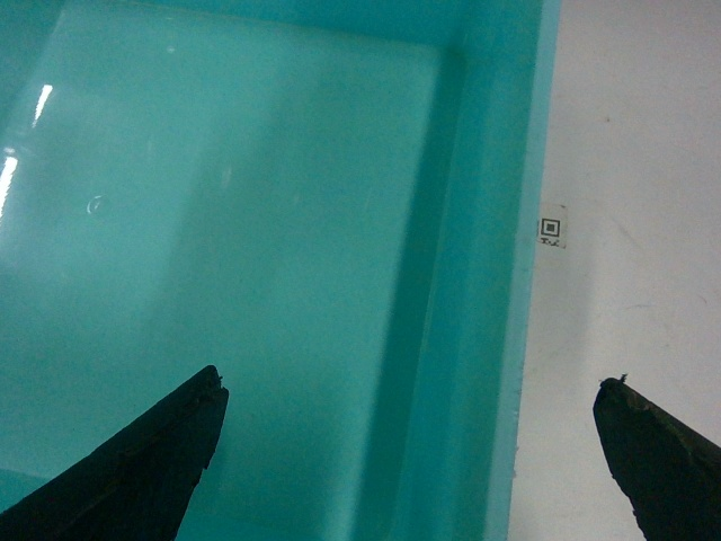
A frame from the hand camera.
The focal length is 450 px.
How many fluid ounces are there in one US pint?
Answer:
16 US fluid ounces
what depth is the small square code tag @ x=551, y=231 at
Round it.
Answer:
20 centimetres
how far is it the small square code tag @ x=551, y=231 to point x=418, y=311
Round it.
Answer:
7 centimetres
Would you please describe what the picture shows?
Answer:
The picture shows part of a teal, straight-sided container resting on a whitish surface that bears a small printed code, with two dark gripper tips reaching in from below.
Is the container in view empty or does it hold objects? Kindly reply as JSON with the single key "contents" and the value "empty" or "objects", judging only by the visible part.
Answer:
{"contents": "empty"}
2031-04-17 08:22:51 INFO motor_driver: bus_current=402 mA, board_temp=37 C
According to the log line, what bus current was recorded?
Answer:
The recorded bus current was 402 mA.
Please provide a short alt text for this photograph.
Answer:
A close view from above shows a smooth teal container on a pale surface, with two dark gripper fingers at the lower edge.
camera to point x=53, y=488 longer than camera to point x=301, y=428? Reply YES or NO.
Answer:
NO
